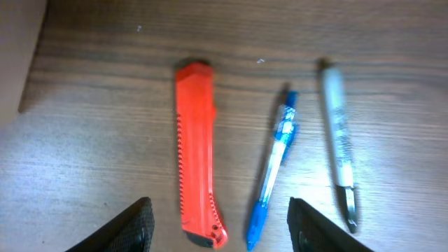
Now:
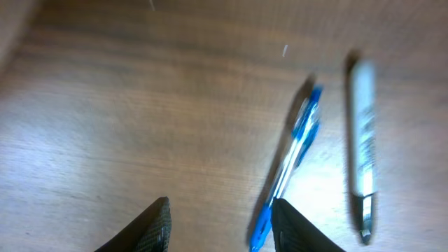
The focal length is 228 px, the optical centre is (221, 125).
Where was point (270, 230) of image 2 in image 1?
[264, 225]
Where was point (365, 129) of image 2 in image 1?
[339, 127]
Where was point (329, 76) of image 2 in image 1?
[302, 82]
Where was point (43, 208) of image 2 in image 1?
[55, 218]
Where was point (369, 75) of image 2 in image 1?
[337, 78]
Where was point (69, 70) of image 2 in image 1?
[73, 92]
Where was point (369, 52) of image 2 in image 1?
[336, 59]
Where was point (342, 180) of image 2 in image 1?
[325, 176]
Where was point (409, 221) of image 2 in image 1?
[390, 208]
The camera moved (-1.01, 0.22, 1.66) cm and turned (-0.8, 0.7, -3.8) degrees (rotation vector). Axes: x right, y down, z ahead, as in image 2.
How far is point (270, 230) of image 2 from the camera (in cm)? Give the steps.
Same point in image 1: (264, 225)
Lens distortion: small
Corrected for the turn = (264, 225) rotated by (0.8, -0.7, 3.8) degrees = (254, 224)
Shift in x = 254 - 270 = -16 px
Pixels from centre = 254 - 221 = 33 px
Depth = (focal length · move right - pixels from centre · move ahead) / shift = (228 · (-1.01) - 33 · 1.66) / (-16) = (-230.28 - 54.78) / (-16) = -285.06 / (-16) = 17.8 cm
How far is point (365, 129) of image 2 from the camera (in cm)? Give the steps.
Same point in image 1: (339, 127)
Lens distortion: small
Corrected for the turn = (339, 127) rotated by (0.8, -0.7, 3.8) degrees = (335, 131)
Shift in x = 335 - 365 = -30 px
Pixels from centre = 335 - 221 = 114 px
Depth = (focal length · move right - pixels from centre · move ahead) / shift = (228 · (-1.01) - 114 · 1.66) / (-30) = (-230.28 - 189.24) / (-30) = -419.52 / (-30) = 14.0 cm
